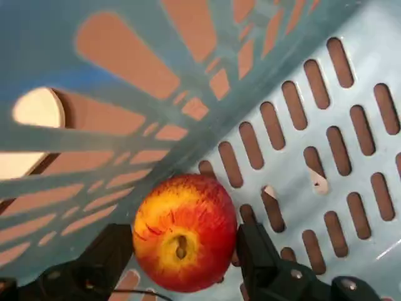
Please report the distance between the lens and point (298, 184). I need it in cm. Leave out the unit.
18.4
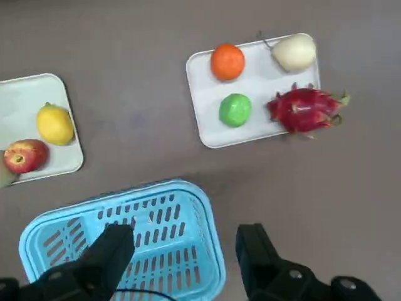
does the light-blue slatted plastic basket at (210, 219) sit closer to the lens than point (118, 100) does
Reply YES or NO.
YES
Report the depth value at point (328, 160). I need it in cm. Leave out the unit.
61.5
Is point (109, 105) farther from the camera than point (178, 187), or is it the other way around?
point (109, 105)
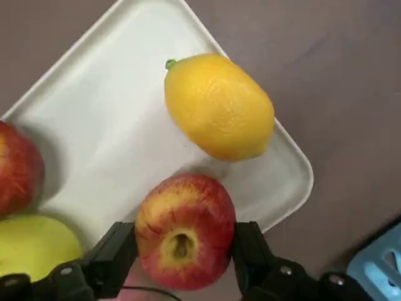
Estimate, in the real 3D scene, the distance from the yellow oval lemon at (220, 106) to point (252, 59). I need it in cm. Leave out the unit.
7.7
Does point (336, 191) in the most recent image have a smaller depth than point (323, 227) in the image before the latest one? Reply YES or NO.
YES
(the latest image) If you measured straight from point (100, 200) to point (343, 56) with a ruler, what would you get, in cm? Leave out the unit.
24.4
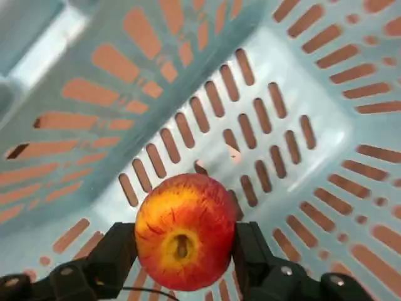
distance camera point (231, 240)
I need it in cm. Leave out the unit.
12.9
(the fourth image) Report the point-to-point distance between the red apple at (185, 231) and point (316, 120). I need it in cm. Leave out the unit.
19.7
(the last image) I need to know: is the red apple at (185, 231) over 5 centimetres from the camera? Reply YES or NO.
YES
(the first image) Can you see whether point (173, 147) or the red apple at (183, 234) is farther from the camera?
point (173, 147)
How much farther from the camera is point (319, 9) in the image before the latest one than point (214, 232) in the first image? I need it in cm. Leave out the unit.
6.9
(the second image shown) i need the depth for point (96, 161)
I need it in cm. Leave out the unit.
55.8
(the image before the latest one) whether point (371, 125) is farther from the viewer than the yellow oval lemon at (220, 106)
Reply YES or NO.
YES
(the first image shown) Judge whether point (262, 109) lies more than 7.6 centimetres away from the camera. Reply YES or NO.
YES
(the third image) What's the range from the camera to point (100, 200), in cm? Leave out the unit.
22.4
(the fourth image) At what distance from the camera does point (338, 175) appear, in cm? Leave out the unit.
22.8
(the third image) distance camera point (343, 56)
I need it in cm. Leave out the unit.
19.5
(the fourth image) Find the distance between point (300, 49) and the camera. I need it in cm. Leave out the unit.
22.2
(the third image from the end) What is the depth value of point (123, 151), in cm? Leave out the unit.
56.1
